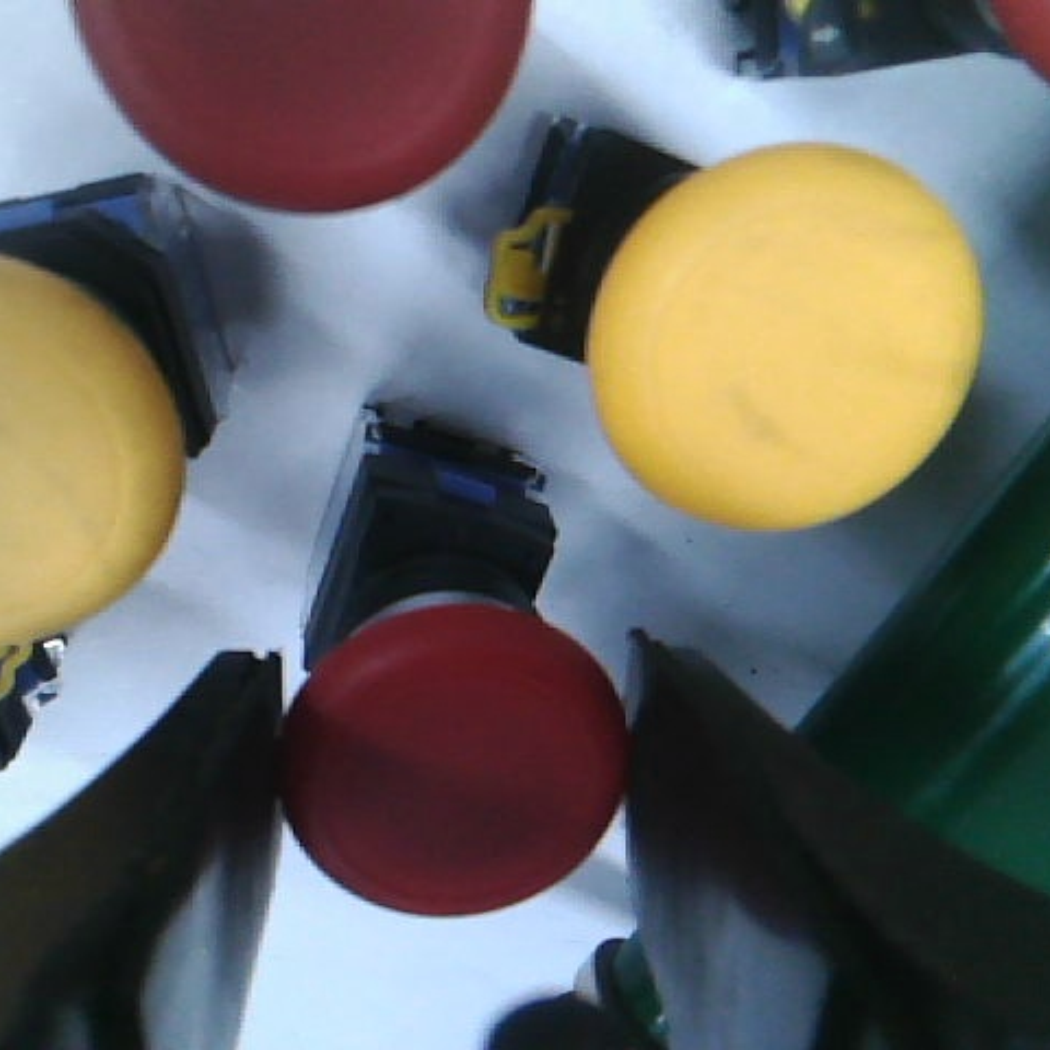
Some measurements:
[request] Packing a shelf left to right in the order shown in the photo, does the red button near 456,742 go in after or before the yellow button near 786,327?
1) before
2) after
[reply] 1
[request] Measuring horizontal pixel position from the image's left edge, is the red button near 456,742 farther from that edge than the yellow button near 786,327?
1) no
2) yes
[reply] 1
